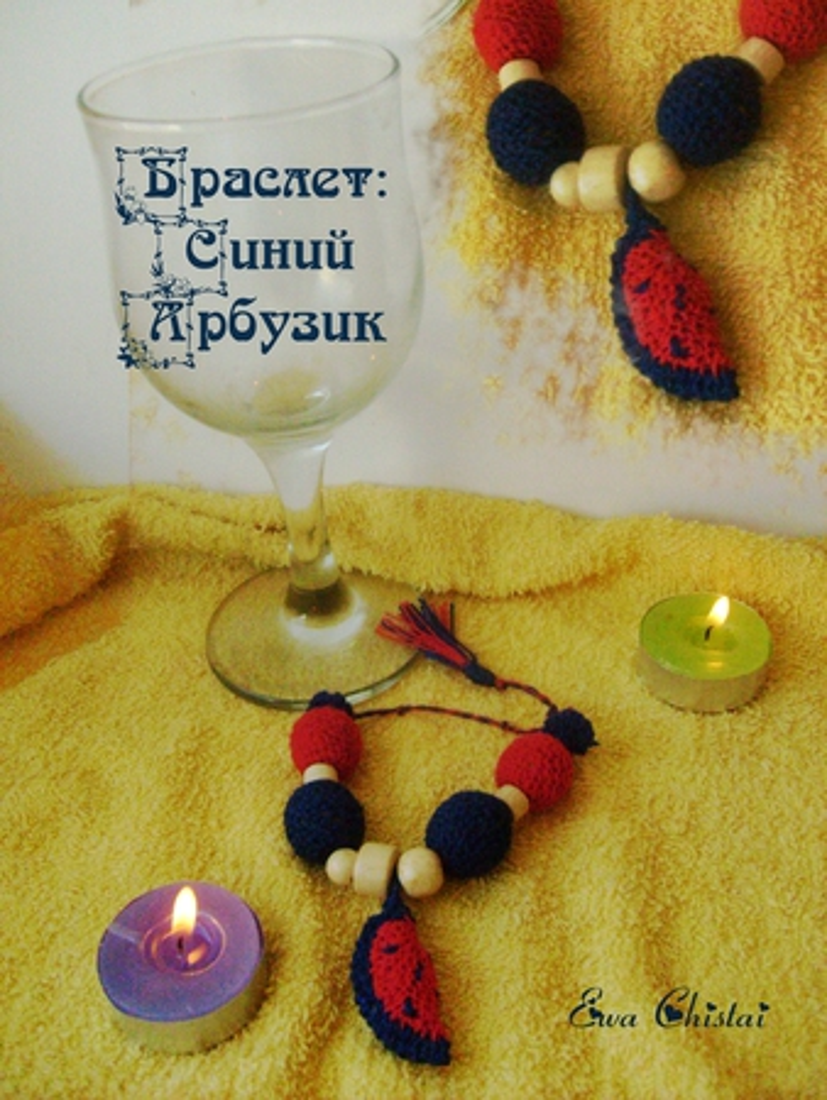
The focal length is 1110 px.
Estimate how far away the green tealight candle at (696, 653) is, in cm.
33.9
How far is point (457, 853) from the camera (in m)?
0.29
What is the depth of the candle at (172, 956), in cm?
26.7
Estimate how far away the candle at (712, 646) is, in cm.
33.9
